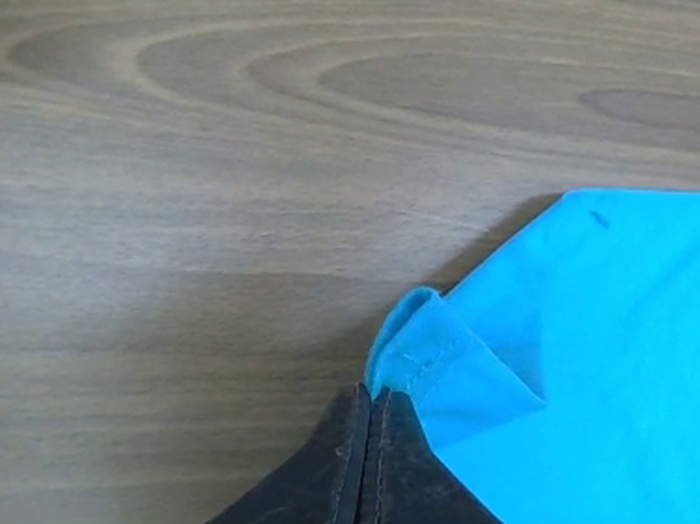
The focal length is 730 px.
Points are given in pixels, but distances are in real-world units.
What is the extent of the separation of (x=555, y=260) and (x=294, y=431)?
109 mm

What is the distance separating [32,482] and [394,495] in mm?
173

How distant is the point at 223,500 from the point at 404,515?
167mm

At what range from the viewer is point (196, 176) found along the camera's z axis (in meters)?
0.237

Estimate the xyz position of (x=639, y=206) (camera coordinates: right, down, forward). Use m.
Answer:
(0.107, -0.021, 0.264)

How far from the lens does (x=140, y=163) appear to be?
23.4cm

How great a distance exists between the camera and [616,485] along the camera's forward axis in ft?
0.847

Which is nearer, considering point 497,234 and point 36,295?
point 36,295

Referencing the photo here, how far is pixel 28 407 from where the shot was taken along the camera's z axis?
0.732ft

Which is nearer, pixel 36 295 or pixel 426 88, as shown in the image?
pixel 36 295

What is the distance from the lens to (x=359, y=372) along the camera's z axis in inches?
9.65

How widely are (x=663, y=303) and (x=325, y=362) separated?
129 mm

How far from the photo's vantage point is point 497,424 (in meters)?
0.234

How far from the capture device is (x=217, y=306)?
236mm

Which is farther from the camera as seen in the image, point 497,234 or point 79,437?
point 497,234

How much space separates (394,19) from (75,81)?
0.104 meters

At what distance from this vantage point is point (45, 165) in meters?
0.228

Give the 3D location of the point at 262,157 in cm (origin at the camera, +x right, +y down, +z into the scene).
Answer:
(-2.8, -3.3, 24.1)

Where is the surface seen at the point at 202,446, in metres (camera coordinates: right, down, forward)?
(-0.047, 0.059, 0.232)

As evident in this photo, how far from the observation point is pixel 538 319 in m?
0.253
